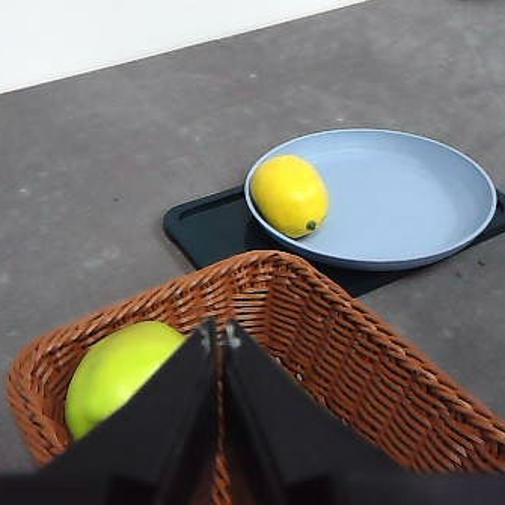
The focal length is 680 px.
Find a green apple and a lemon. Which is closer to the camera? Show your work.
Green apple: at (128, 355), depth ≈ 34.6 cm
Lemon: at (287, 187), depth ≈ 53.4 cm
Depths: 34.6 < 53.4
Closer to the camera: green apple
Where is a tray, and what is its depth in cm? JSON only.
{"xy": [213, 226], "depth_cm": 57.2}
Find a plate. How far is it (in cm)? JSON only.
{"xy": [410, 199], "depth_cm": 59.3}
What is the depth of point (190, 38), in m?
0.892
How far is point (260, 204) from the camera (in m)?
0.547
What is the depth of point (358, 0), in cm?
99.9
